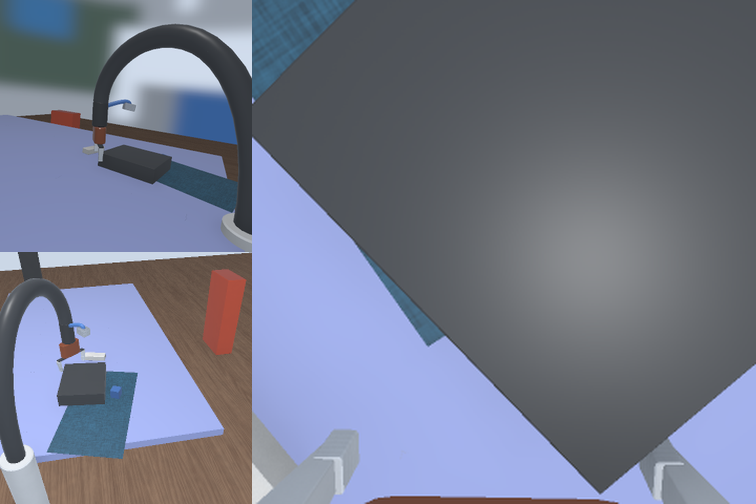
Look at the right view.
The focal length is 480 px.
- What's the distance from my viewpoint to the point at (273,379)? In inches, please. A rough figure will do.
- about 8 inches
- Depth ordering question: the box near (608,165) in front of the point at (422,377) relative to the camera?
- yes
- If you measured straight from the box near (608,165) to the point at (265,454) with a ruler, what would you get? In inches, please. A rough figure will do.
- about 6 inches
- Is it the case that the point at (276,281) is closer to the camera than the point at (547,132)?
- no
